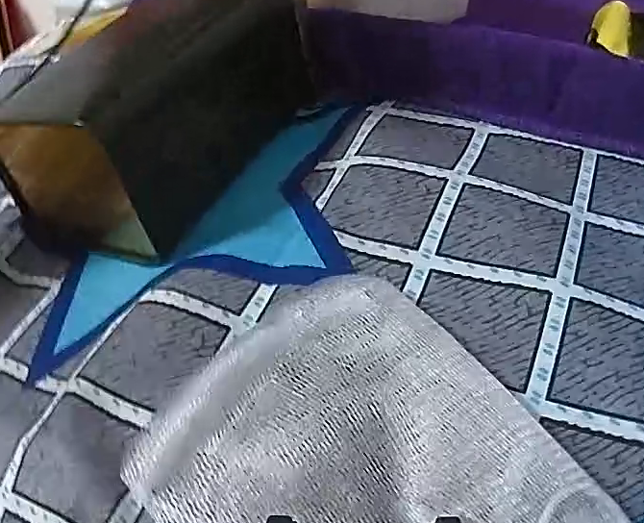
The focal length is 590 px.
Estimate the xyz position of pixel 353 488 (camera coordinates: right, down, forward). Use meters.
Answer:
(0.007, 0.051, 0.127)

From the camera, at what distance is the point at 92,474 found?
0.468 feet

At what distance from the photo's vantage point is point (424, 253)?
0.597ft

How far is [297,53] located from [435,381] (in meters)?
0.16

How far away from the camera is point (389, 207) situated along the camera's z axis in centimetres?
19.7

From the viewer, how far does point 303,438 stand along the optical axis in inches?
5.43

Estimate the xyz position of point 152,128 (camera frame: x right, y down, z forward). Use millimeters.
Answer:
(-54, -44, 183)

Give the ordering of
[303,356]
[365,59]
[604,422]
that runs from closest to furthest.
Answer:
[604,422] → [303,356] → [365,59]

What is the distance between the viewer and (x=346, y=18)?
0.24 metres

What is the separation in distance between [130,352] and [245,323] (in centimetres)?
3.7

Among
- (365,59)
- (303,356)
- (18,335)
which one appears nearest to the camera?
(303,356)

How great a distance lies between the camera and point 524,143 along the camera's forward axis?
0.708ft

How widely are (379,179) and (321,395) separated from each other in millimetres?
91

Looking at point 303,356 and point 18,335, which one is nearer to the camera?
point 303,356

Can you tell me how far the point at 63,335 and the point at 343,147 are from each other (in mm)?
124

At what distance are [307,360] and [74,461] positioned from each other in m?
0.07

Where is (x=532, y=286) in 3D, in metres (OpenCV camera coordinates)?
(0.061, 0.006, 0.165)

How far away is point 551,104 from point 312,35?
102 mm

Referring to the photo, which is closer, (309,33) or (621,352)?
(621,352)

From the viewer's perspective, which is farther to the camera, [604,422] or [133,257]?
[133,257]

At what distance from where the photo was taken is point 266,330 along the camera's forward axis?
16.3cm

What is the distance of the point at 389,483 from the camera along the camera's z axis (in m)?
0.13

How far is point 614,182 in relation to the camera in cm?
19.5
